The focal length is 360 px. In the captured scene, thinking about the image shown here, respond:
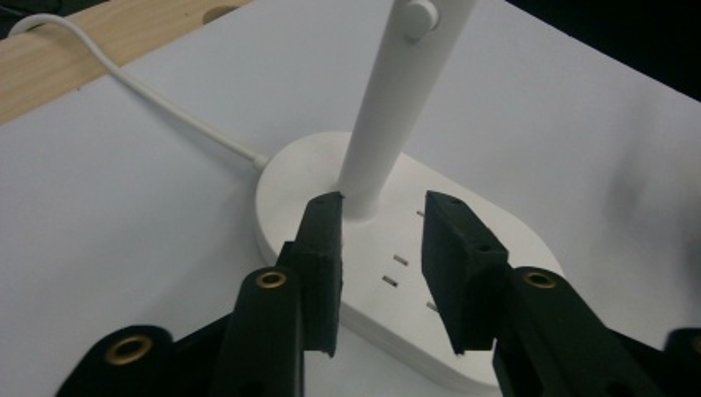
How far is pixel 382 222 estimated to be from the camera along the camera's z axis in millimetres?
189

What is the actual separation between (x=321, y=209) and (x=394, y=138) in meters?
0.05

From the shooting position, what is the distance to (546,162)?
0.28m

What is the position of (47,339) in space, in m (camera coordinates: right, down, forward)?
(-0.135, 0.064, 0.159)

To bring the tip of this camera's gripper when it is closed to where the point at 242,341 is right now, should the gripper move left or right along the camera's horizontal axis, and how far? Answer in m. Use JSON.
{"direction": "left", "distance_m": 0.027}

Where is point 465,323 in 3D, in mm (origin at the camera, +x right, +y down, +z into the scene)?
(25, 27, 78)

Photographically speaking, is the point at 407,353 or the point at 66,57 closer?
the point at 407,353

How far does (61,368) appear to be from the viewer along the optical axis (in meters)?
0.15

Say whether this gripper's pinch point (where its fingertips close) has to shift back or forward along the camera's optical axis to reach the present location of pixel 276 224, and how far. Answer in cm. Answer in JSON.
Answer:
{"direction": "forward", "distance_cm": 6.4}

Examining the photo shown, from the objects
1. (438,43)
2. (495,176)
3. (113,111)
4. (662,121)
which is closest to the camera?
(438,43)

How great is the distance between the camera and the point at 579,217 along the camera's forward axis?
259 mm

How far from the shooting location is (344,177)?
16.8 cm

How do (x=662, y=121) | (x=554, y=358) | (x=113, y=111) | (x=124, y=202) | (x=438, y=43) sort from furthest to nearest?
(x=662, y=121), (x=113, y=111), (x=124, y=202), (x=438, y=43), (x=554, y=358)

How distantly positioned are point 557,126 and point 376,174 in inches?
9.22

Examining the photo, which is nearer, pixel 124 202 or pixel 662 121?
pixel 124 202

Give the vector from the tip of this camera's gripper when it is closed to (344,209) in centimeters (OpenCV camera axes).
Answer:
(-1.3, -0.1, 6.9)

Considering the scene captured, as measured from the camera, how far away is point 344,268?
0.17m

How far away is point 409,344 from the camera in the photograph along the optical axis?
161 mm

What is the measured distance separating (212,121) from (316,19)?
15.2 centimetres

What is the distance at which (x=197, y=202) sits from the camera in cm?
20.7

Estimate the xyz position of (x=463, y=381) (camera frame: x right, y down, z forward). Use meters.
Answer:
(0.052, 0.084, 0.162)

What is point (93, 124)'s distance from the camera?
0.22m

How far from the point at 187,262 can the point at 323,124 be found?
13.0cm

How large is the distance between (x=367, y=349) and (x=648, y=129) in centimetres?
34.2

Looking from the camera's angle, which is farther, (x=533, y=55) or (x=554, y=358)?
(x=533, y=55)

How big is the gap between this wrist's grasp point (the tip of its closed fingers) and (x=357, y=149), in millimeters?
44

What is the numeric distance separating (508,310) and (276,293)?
1.77 inches
